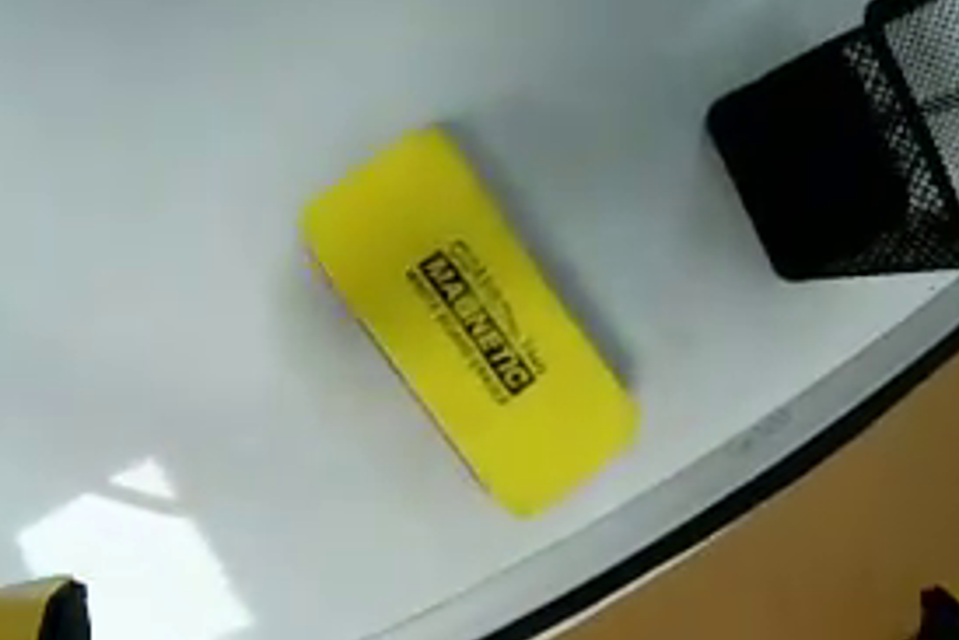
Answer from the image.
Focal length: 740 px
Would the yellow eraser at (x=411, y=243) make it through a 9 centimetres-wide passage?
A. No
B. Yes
B
